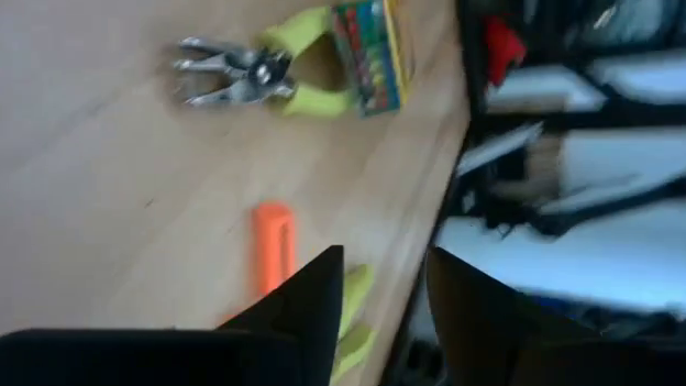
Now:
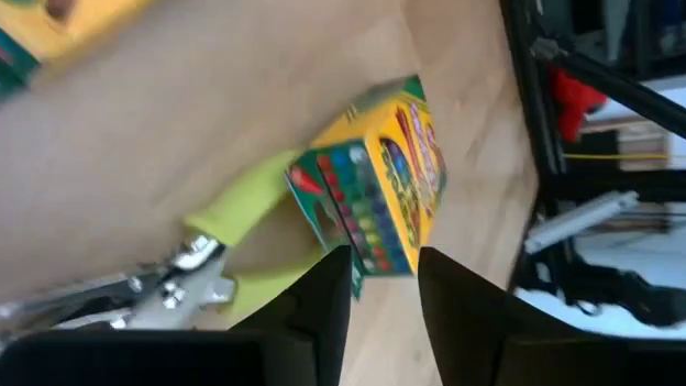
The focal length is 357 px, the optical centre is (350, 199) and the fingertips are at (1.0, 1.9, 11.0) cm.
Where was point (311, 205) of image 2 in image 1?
[342, 46]
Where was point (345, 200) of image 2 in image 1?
[362, 47]
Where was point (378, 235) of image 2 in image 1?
[383, 74]
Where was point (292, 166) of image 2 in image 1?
[333, 11]
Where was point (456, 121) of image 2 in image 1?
[416, 35]
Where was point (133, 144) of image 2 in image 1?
out of view
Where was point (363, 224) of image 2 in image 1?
[373, 66]
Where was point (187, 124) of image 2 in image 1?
out of view
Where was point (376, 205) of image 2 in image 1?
[384, 49]
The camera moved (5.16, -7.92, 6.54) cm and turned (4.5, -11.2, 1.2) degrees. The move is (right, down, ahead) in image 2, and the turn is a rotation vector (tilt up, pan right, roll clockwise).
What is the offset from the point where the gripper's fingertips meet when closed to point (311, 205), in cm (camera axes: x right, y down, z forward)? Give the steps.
In image 1: (342, 46)
Lens distortion: small
With the camera's turn undone = (342, 46) rotated by (-4.5, 11.2, -1.2) degrees = (409, 76)
Disparity in y = 76 - 205 = -129 px
Pixels from centre = 76 - 199 = -123 px
Depth = (focal length * move down - pixels from centre * move ahead) / disparity = (357 * (-7.92) - (-123) * 6.54) / (-129) = (-2827.44 - (-804.42)) / (-129) = -2023.02 / (-129) = 15.7 cm
Right of the camera = (x - centre x) * depth / focal length = (311 - 350) * 15.7 / 357 = -1.7 cm
Down from the camera = (y - centre y) * depth / focal length = (205 - 199) * 15.7 / 357 = 0.3 cm
From the fingertips = (right, down, depth) - fingertips = (-1.7, 0.3, 15.7) - (1.0, 1.9, 11.0) = (-2.7, -1.6, 4.7) cm
Would the fingertips close on that exact spot? no
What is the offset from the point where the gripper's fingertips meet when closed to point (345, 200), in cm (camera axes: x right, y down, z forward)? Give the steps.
In image 1: (362, 47)
Lens distortion: small
With the camera's turn undone = (362, 47) rotated by (-4.5, 11.2, -1.2) degrees = (429, 75)
Disparity in y = 75 - 200 = -125 px
Pixels from centre = 75 - 199 = -124 px
Depth = (focal length * move down - pixels from centre * move ahead) / disparity = (357 * (-7.92) - (-124) * 6.54) / (-125) = (-2827.44 - (-810.96)) / (-125) = -2016.48 / (-125) = 16.1 cm
Right of the camera = (x - centre x) * depth / focal length = (345 - 350) * 16.1 / 357 = -0.2 cm
Down from the camera = (y - centre y) * depth / focal length = (200 - 199) * 16.1 / 357 = 0.0 cm
From the fingertips = (right, down, depth) - fingertips = (-0.2, 0.0, 16.1) - (1.0, 1.9, 11.0) = (-1.2, -1.9, 5.1) cm
Would the fingertips close on that exact spot? no
